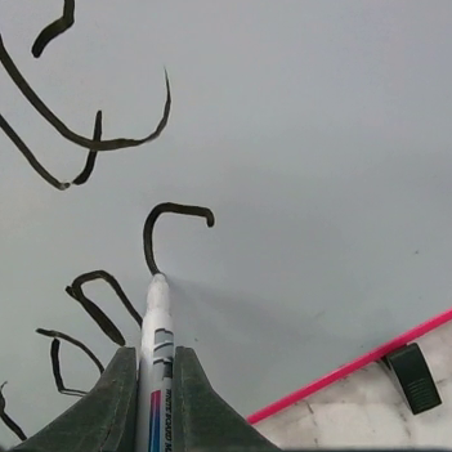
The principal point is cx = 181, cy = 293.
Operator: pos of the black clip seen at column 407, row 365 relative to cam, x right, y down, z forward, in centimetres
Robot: [9.2, 2.9, 20.6]
